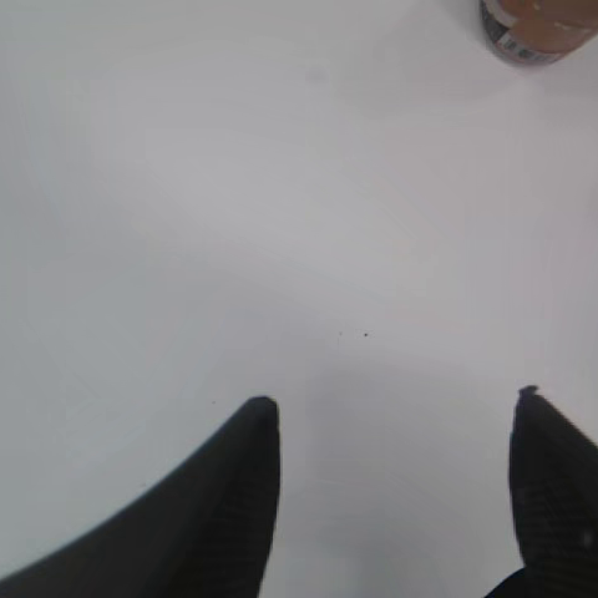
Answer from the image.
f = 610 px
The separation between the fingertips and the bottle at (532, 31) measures 21.5 centimeters.
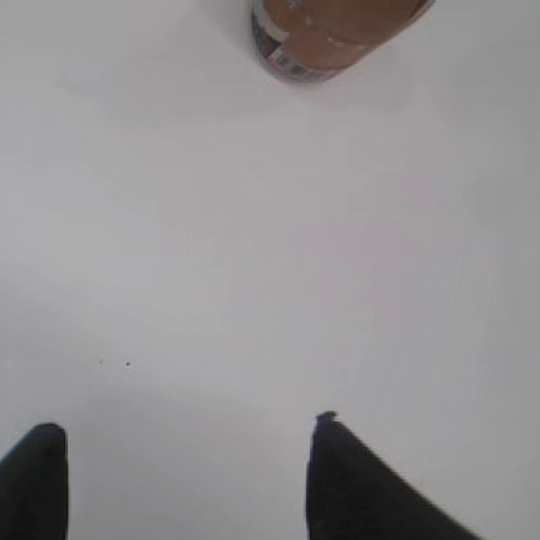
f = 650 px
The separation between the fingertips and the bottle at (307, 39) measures 20.8 centimeters.
